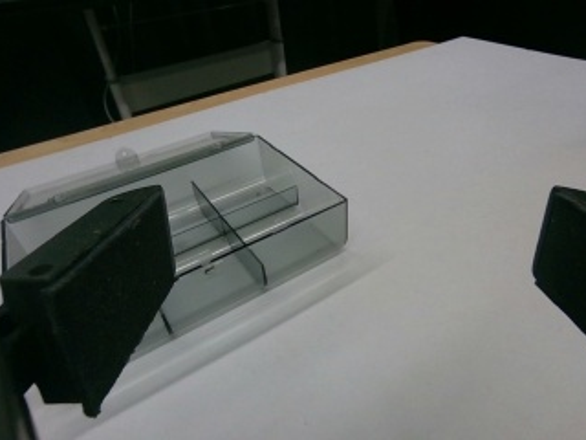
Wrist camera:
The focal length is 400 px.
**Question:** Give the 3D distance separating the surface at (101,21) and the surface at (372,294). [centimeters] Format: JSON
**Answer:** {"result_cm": 186.0}

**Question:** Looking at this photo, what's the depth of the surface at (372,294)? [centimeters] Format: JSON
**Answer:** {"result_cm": 23.5}

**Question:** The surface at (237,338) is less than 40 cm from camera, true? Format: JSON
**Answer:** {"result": true}

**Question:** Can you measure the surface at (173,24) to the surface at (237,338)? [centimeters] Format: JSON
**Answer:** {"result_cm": 191.3}

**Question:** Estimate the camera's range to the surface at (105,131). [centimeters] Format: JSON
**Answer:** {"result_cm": 54.4}

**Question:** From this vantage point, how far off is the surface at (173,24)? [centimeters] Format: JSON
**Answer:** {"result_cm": 180.9}

